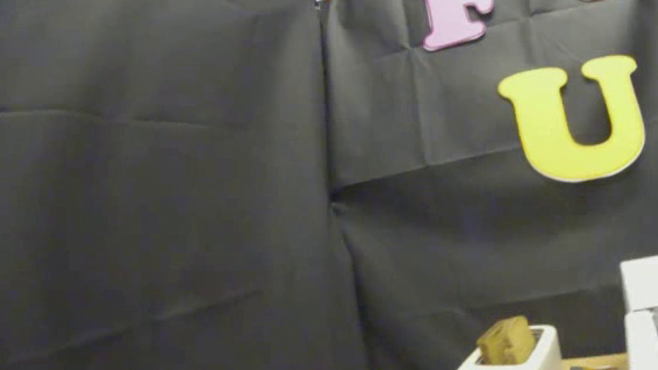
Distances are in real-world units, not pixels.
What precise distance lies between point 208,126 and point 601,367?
3.433 ft

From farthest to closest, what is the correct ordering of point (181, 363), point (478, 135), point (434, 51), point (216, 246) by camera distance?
point (434, 51), point (478, 135), point (216, 246), point (181, 363)

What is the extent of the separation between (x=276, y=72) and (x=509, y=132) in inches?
25.50

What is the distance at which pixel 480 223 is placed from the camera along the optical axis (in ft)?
2.639

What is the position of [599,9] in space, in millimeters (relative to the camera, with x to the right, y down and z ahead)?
(657, -572, 703)

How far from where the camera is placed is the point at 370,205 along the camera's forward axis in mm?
956

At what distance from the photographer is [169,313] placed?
0.631m

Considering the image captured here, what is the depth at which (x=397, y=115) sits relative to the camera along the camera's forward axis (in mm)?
984

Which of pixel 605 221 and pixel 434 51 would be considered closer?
pixel 605 221

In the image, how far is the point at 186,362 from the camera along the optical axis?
0.617 meters

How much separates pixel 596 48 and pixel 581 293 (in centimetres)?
71.1

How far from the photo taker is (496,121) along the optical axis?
32.63 inches

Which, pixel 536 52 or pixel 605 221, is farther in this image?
pixel 536 52

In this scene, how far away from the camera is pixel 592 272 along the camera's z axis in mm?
647

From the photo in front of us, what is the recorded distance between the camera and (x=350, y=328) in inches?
34.11

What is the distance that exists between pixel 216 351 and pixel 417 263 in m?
0.531

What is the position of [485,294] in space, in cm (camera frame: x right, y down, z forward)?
(35.4, 29.6, 77.8)

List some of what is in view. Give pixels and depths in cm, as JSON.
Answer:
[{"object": "brown slice", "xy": [506, 343], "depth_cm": 47.3}]
